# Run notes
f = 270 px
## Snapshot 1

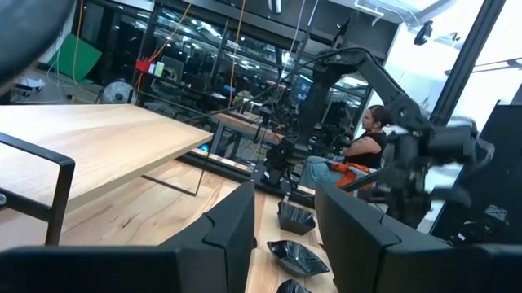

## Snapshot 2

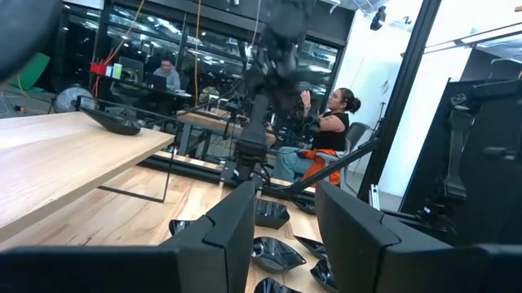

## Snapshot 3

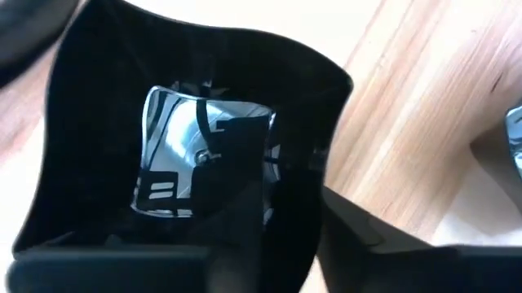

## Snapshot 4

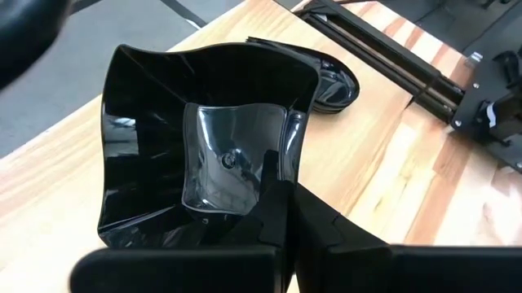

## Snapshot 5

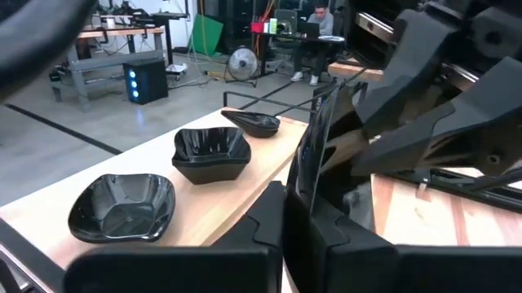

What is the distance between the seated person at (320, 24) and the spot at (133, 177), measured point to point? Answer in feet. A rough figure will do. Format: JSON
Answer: {"value_ft": 13}
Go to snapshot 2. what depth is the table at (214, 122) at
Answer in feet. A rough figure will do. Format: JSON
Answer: {"value_ft": 7}
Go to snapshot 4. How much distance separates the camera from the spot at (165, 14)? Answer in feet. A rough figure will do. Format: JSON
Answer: {"value_ft": 5}
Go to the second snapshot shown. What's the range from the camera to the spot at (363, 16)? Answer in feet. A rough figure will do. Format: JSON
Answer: {"value_ft": 13}
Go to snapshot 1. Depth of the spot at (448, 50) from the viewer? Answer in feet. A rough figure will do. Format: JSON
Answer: {"value_ft": 12}
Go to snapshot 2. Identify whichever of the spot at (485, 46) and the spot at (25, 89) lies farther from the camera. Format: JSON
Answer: {"value": "spot at (25, 89)"}
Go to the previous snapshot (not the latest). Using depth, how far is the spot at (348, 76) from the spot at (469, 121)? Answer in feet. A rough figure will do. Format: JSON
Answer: {"value_ft": 1}
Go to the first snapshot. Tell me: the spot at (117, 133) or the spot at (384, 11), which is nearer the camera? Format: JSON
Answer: {"value": "spot at (117, 133)"}
